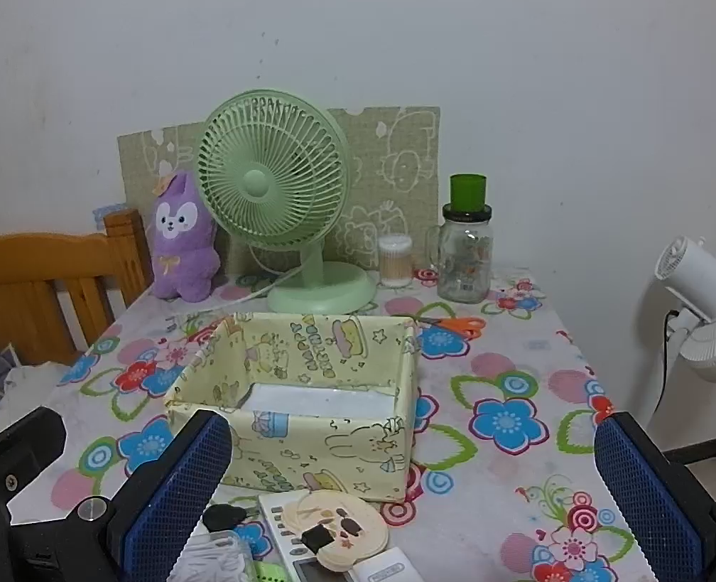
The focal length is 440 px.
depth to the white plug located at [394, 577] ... 0.254 m.
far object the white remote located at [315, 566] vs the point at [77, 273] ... The point at [77, 273].
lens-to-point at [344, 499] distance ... 0.331 m.
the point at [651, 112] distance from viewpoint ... 0.629 m.
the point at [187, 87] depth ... 0.678 m.
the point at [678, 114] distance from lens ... 0.620 m.
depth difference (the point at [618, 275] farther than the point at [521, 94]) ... 0.125 m.
